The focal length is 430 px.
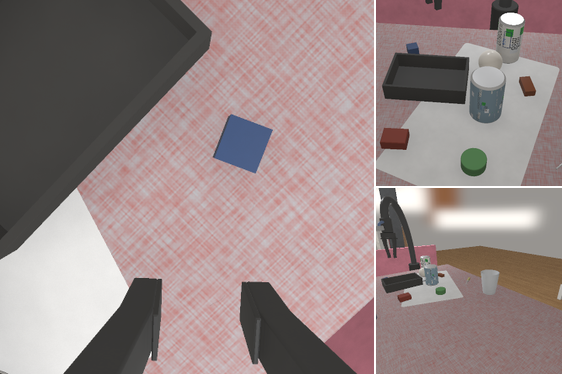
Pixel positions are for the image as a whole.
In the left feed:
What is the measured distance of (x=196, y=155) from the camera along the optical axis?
29.5 centimetres

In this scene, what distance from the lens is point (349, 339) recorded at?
701 millimetres

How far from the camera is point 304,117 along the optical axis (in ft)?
0.958

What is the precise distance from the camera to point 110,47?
286mm

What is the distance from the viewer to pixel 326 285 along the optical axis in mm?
302

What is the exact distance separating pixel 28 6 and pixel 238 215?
7.76 inches

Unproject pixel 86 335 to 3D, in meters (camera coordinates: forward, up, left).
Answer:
(0.308, -0.107, 0.072)

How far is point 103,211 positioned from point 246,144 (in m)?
0.109

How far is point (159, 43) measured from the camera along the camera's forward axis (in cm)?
28.5

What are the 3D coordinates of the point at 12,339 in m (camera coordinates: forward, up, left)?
(0.308, -0.110, 0.126)

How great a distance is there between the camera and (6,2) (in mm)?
284

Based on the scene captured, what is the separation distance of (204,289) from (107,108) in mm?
142

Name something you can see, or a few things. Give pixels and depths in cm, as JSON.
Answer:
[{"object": "tray", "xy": [33, 98], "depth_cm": 28.9}, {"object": "block", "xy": [242, 143], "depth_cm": 27.1}]

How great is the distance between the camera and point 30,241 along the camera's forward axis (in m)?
0.302

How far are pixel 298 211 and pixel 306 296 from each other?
0.060 meters
